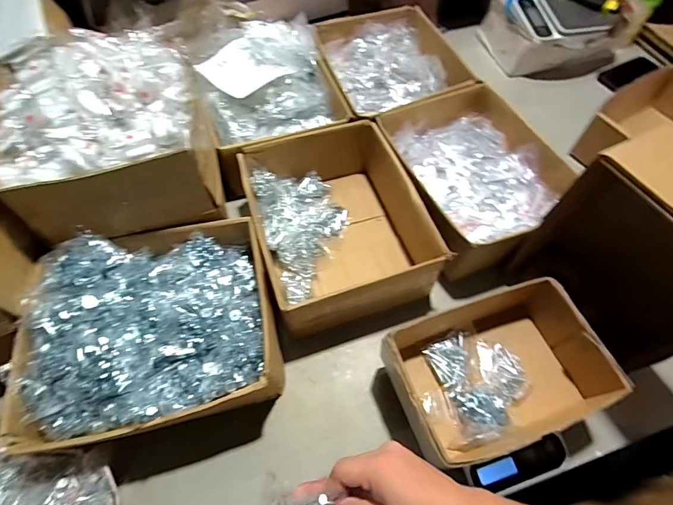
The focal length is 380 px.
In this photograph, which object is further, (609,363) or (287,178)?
(287,178)

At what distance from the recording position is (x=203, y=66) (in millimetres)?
764

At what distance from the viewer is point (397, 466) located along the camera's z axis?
1.061 ft

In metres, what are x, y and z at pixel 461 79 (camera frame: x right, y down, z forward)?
(0.264, -0.369, 0.815)

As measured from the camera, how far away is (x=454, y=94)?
29.54 inches

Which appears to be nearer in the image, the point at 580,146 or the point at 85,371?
the point at 85,371

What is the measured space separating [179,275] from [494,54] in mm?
959

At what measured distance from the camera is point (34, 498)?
47.2 cm

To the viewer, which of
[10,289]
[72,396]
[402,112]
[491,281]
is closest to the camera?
[72,396]

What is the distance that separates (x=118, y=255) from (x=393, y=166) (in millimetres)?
449

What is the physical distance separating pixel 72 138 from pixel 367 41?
685mm

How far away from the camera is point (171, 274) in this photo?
548mm

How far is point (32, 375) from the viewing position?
0.46 meters

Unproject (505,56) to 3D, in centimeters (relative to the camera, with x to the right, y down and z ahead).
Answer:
(44.9, -52.1, 102.0)

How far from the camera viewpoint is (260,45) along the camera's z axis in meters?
0.78

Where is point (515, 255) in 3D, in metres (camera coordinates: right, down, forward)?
(0.290, 0.004, 0.622)

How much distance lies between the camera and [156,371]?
49.5 centimetres

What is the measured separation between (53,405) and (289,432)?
0.985 ft

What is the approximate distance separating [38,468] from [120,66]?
55.1 centimetres

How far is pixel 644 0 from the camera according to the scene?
1097 mm

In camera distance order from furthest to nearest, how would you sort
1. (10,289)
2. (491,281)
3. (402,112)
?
1. (402,112)
2. (491,281)
3. (10,289)

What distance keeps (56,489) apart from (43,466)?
34mm

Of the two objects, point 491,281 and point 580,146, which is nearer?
point 491,281
